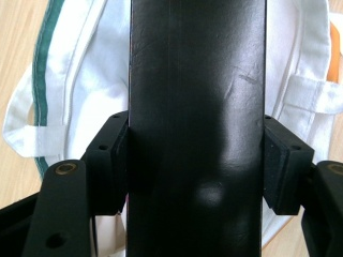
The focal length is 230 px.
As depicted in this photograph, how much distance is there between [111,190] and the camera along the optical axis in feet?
0.239

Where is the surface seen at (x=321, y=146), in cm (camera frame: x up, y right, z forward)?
(-1.5, 13.2, 20.1)

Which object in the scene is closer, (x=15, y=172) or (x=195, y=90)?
(x=195, y=90)

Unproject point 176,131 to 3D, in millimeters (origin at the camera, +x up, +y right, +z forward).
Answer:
(-1, 2, 77)

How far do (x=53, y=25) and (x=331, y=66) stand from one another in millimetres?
219

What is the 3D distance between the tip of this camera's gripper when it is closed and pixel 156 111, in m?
0.039

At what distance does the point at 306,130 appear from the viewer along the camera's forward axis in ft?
0.573

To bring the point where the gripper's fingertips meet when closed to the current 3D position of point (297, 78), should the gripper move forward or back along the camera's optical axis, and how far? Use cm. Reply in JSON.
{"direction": "forward", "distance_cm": 6.5}

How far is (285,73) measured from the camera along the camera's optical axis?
18.4cm

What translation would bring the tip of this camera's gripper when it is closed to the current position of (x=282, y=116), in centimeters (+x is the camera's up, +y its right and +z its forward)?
(1.2, 7.8, 7.5)

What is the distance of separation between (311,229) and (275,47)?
16.1 centimetres

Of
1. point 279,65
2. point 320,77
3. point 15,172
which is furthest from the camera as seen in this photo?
point 15,172

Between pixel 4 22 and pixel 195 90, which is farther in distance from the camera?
pixel 4 22

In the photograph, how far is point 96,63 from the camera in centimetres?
19.9

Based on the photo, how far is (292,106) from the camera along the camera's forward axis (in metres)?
0.180

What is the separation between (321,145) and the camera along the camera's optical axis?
201 millimetres

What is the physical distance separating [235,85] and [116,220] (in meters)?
0.204

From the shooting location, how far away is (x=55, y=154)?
0.632 feet

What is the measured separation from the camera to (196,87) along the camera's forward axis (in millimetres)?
75

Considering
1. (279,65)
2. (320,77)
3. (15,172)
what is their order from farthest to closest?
(15,172), (279,65), (320,77)

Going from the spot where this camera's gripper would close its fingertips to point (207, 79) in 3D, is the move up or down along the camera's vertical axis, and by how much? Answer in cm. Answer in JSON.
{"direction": "up", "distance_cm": 1.8}

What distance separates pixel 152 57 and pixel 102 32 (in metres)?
0.133

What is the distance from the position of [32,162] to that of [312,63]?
0.325 meters

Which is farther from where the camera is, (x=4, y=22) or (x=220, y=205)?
(x=4, y=22)

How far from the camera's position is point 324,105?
0.165 m

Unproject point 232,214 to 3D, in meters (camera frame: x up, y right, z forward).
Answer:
(-0.028, 0.020, 0.076)

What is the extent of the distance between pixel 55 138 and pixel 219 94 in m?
0.161
